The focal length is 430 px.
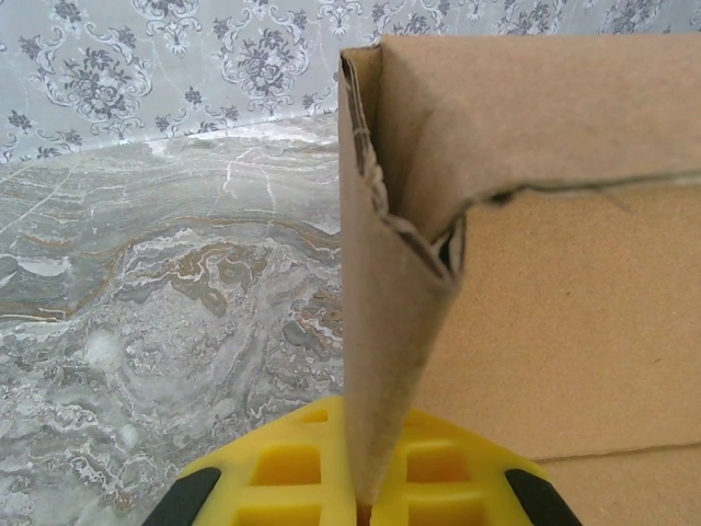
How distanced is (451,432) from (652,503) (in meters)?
0.158

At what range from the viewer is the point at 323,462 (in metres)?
0.066

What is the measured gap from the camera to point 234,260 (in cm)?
24.4

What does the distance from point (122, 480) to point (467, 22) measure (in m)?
0.385

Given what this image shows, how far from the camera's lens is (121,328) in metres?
0.214

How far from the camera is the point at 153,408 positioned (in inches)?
7.46

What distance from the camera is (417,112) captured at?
68 mm

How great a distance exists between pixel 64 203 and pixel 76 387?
0.131 m

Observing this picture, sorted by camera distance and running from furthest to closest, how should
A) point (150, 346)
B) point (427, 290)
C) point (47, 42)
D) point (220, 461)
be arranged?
point (47, 42) > point (150, 346) > point (220, 461) > point (427, 290)

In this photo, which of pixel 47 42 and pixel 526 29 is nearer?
pixel 47 42

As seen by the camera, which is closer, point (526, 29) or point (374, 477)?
point (374, 477)

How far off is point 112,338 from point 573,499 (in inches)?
8.60

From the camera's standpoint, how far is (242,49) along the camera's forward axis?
30.8 centimetres

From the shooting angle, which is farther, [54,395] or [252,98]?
[252,98]

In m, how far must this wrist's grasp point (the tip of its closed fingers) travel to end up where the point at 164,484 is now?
0.123

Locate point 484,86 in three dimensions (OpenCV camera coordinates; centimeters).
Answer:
(2.0, -2.7, 6.5)

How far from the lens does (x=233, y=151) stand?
30.5 cm

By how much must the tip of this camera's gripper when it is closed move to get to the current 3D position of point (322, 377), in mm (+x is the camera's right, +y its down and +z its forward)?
(-17, 19, 110)

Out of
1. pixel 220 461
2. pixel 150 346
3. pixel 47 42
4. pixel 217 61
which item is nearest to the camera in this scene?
pixel 220 461

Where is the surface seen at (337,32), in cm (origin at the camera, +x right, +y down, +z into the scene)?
(-1.4, -17.4, 32.1)

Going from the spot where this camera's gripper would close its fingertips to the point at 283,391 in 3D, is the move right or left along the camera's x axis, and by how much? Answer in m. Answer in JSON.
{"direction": "left", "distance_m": 0.035}

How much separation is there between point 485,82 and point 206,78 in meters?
0.300

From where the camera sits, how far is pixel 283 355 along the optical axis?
20.9 centimetres

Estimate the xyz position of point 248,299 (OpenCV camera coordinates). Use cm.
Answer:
(-5.7, 1.9, 22.7)

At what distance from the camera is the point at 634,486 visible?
0.573 ft

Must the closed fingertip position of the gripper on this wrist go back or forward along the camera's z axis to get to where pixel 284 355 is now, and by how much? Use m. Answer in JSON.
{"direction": "forward", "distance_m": 0.116}

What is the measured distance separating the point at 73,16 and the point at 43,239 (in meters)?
0.137
